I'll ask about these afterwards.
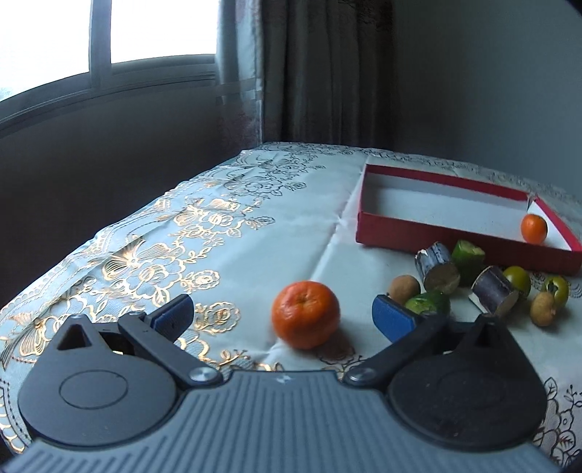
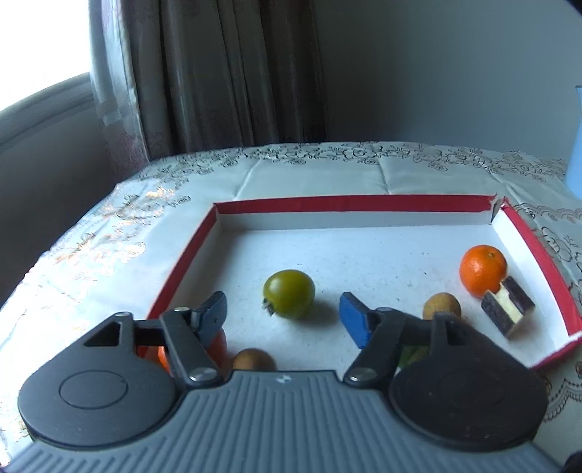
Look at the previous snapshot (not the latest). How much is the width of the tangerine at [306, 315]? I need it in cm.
4 centimeters
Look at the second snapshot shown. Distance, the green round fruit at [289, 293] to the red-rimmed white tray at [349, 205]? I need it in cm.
12 centimeters
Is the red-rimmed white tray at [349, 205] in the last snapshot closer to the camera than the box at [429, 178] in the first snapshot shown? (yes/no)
yes
